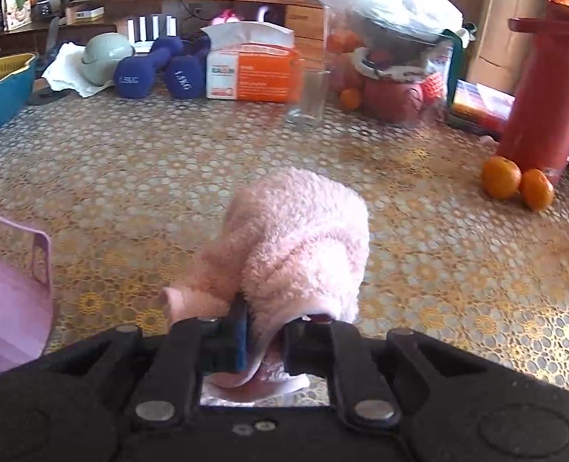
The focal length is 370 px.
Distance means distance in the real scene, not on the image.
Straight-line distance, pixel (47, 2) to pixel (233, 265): 99.6 inches.
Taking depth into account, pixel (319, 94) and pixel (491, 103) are 11.9 inches apart.
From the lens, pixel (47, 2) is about 64.4 inches away.
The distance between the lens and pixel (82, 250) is 10.7 inches.
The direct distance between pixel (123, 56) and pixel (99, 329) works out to 17.8 inches.
